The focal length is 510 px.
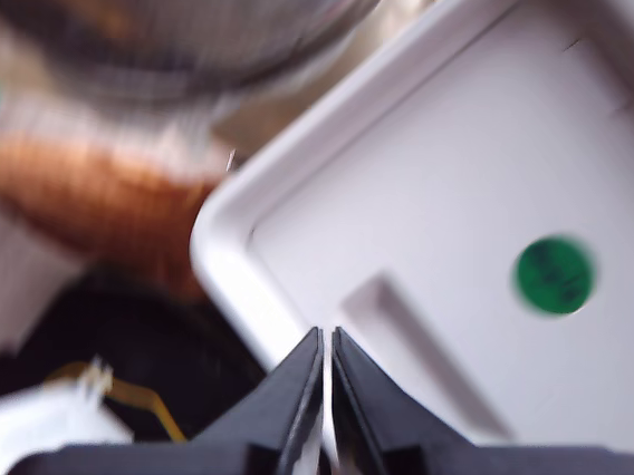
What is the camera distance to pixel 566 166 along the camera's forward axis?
226 mm

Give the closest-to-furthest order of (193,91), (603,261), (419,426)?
(419,426) → (603,261) → (193,91)

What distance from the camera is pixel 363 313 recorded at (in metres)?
0.24

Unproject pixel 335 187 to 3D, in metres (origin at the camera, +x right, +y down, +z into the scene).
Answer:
(0.009, -0.024, 0.240)

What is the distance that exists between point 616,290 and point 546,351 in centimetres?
4.0

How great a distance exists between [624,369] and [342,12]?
0.21 meters

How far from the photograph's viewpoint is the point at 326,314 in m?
0.24

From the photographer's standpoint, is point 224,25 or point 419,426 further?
point 224,25

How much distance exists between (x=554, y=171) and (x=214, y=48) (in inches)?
6.85

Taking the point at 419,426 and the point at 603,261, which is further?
the point at 603,261

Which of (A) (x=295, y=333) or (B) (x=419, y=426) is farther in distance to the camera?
(A) (x=295, y=333)

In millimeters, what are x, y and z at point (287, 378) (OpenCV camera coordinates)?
(-6, 28, 100)

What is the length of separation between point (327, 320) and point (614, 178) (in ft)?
0.47

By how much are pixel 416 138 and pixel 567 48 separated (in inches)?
3.02

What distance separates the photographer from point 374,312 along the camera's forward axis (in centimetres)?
23.8

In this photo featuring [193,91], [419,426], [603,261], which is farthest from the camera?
[193,91]

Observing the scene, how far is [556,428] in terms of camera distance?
225 mm

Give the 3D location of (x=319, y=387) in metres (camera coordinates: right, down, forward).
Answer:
(0.001, 0.033, 0.110)

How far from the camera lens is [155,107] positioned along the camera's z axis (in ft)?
0.95

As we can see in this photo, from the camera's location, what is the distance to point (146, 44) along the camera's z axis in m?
0.26

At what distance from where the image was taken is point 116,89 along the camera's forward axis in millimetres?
292

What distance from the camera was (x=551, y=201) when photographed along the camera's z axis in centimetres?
22.6

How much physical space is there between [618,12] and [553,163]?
0.07 metres
